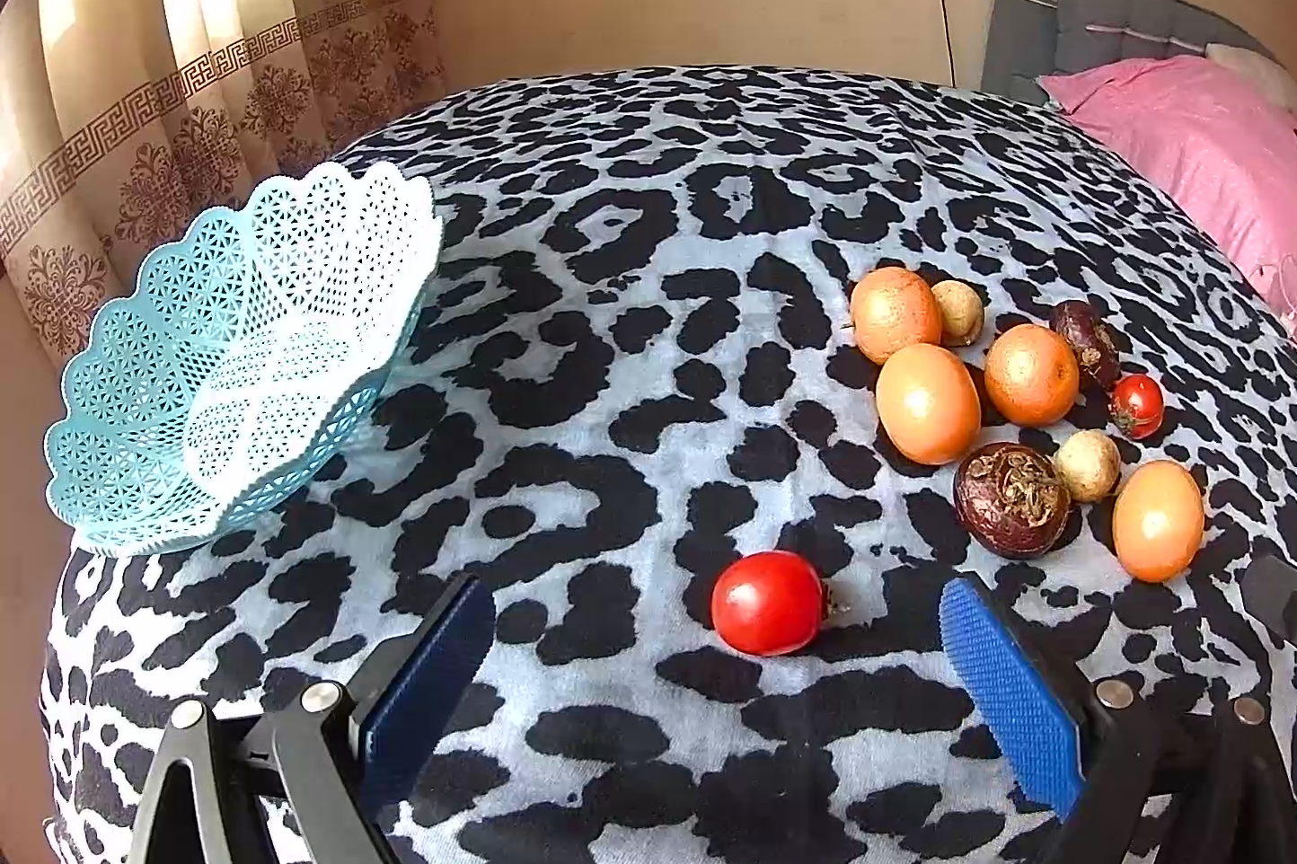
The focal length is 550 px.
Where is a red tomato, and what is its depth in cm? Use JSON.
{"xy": [765, 603], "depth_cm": 13.0}
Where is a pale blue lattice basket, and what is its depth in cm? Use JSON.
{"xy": [296, 279], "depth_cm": 22.2}
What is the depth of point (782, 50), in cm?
134.6
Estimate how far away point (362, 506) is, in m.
0.165
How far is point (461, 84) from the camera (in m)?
1.306
